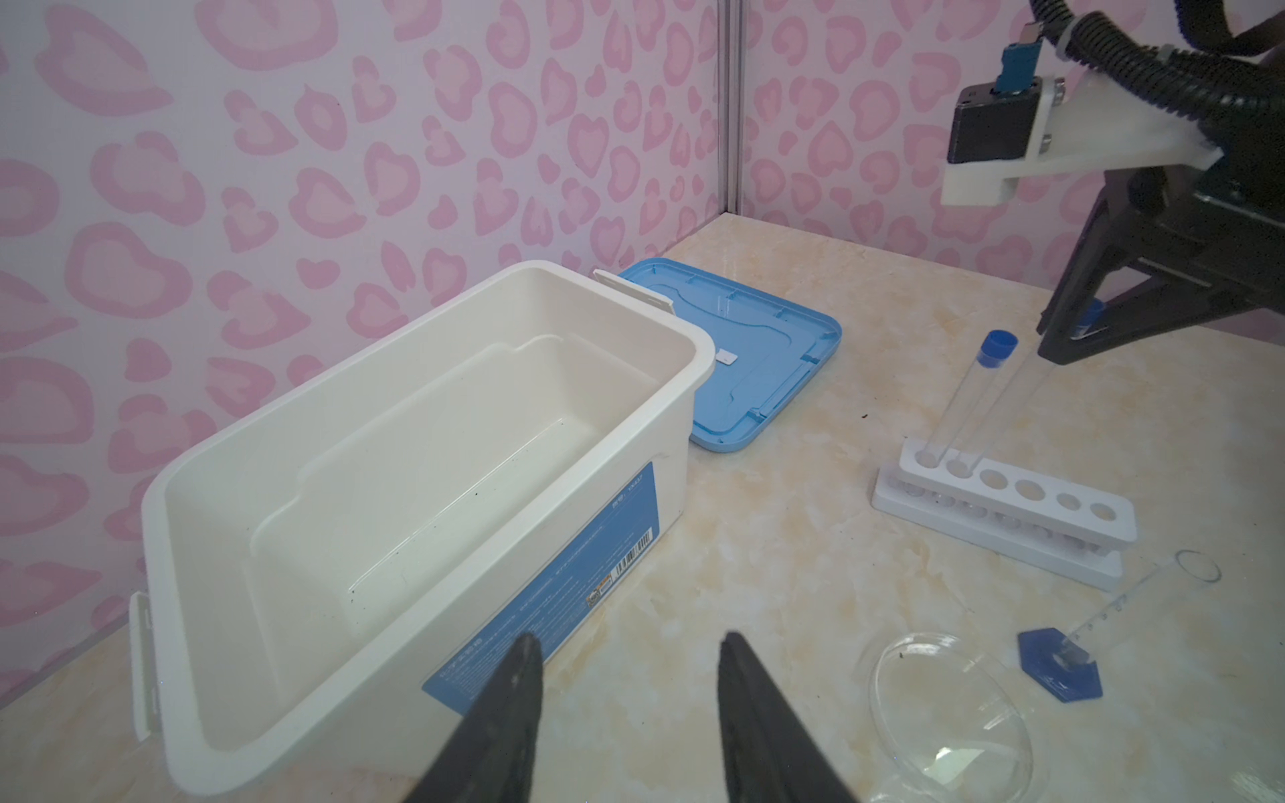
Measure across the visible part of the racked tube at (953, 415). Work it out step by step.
Physical span ≈ 11.7 cm
Edge pixels: (922, 465), (1007, 332)
Span in pixels = √((1007 − 922)² + (465 − 332)²) = 158 px
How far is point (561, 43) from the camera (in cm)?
54.5
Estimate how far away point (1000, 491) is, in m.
0.333
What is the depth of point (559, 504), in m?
0.232
